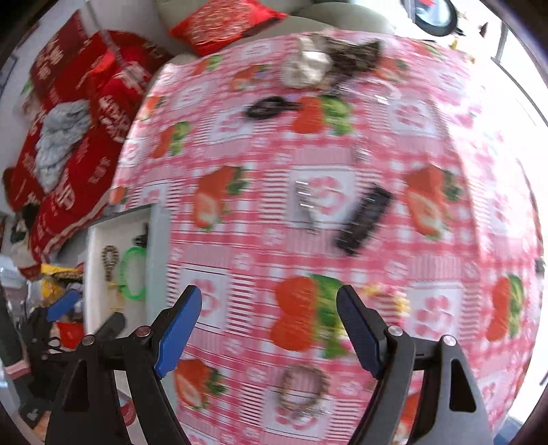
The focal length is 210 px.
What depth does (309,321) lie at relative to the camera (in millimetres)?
188

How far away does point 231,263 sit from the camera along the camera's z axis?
226mm

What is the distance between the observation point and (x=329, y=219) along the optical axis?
20.5 centimetres

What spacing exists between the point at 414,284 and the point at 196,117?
39.8 cm

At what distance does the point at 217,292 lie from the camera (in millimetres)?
224

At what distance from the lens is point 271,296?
0.673 feet

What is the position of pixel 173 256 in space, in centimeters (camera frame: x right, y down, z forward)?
(-12.4, 3.0, 25.6)

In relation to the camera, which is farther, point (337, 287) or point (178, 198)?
point (178, 198)

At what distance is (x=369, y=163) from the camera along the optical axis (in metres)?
0.205

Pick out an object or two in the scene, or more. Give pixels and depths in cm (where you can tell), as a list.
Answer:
- yellow-pink bracelet (386, 298)
- black ring (267, 108)
- strawberry tablecloth (239, 154): 26.0 cm
- black hair clip (364, 219): 18.7 cm
- silver clip (307, 205): 21.6 cm
- brown beaded bracelet (303, 386)

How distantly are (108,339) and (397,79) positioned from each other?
0.479m

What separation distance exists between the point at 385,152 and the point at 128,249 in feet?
1.247

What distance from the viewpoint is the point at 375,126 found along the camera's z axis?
21.2 cm

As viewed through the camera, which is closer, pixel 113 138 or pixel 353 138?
pixel 353 138

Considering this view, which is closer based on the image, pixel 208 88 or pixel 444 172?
pixel 444 172

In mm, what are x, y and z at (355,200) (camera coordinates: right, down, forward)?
(89, -34, 201)

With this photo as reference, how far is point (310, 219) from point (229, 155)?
0.464 ft

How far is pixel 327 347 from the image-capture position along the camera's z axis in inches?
6.90
